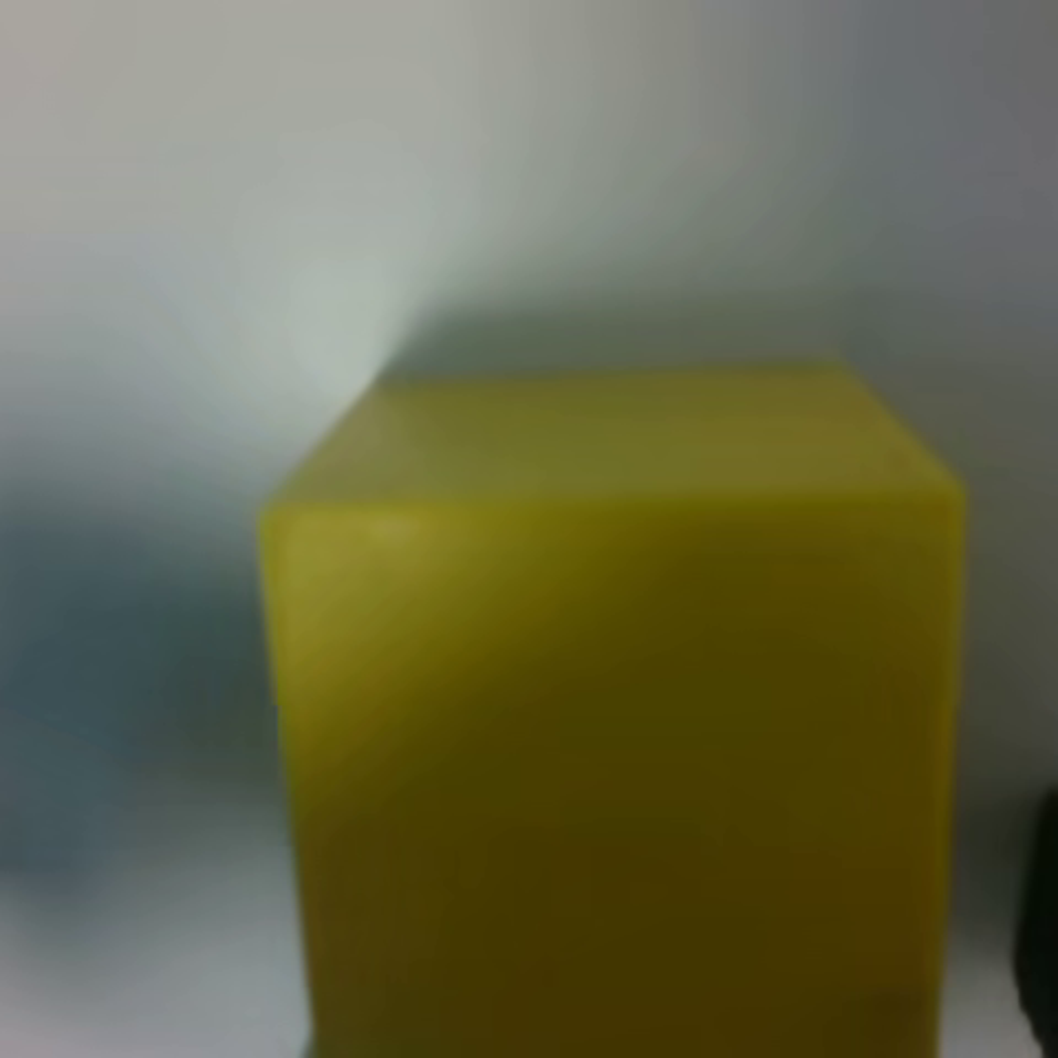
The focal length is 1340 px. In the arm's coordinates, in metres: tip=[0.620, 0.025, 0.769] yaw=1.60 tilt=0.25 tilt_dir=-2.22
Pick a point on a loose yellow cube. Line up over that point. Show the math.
Loose yellow cube: pixel (618, 706)
Going straight down, the gripper lands at: (451, 865)
Offset right in the image ≈ 0.014 m
Offset up in the image ≈ 0.024 m
Image right, in the arm's axes = (cos(yaw), sin(yaw)) = (cos(1.60), sin(1.60)) = (-0.029, 1.000)
Image up, in the arm's axes = (-sin(yaw), cos(yaw)) = (-1.000, -0.029)
Move = offset right × image right + offset up × image up = 0.014 × (-0.029, 1.000) + 0.024 × (-1.000, -0.029) = (-0.024, 0.013) m
New position = tip + move = (0.620, 0.025) + (-0.024, 0.013) = (0.596, 0.038) m
Length of the move = √((-0.024)² + 0.013²) = 0.027 m
Lined up already (within 0.02 m)? 0.027 ≥ 0.02, so no
